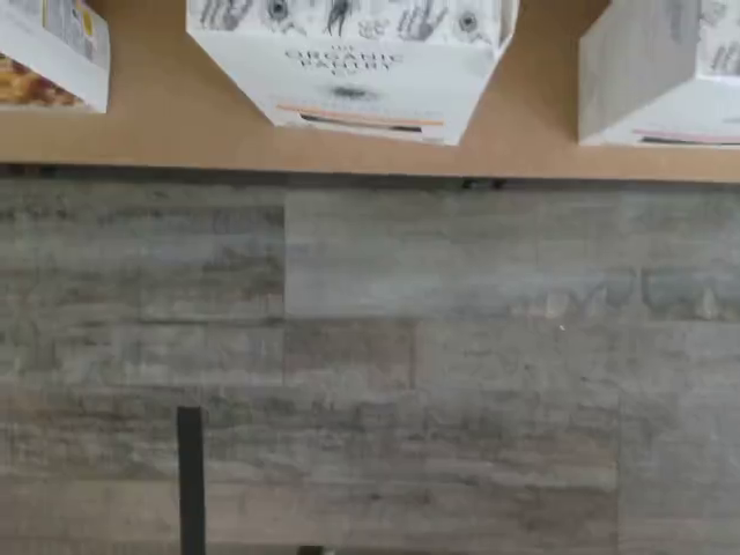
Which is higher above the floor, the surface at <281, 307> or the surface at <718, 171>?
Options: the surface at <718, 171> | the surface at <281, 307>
the surface at <718, 171>

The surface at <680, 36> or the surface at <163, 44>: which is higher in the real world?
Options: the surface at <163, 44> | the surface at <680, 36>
the surface at <680, 36>

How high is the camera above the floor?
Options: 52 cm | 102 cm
52 cm

